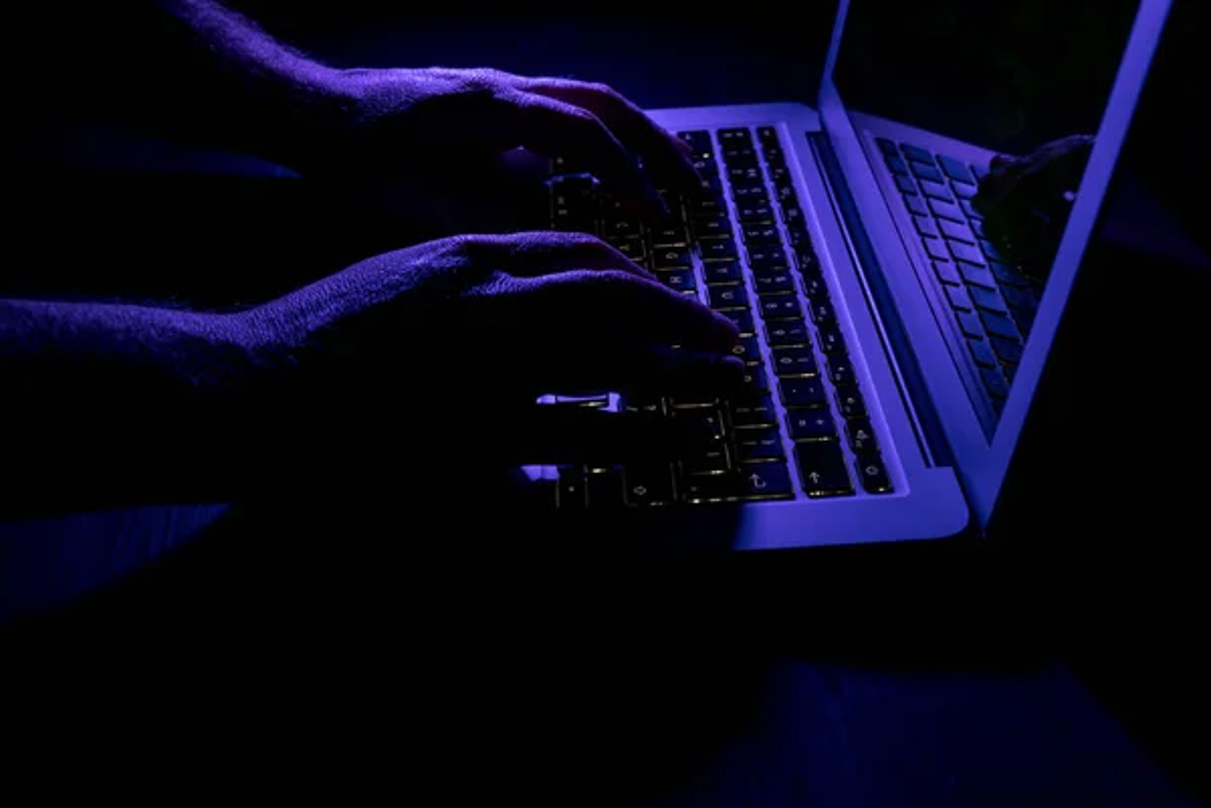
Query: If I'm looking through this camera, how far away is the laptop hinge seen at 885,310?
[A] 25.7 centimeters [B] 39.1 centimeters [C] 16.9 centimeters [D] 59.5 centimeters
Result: B
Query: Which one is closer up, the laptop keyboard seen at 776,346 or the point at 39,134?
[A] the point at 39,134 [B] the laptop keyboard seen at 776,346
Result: B
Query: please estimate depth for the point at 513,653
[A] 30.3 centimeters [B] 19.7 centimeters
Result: A
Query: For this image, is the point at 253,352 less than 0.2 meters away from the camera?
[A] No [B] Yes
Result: A
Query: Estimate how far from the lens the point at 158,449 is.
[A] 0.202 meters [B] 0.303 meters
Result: B
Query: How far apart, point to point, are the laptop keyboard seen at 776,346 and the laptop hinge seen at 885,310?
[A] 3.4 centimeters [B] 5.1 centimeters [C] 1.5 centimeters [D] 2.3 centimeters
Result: B
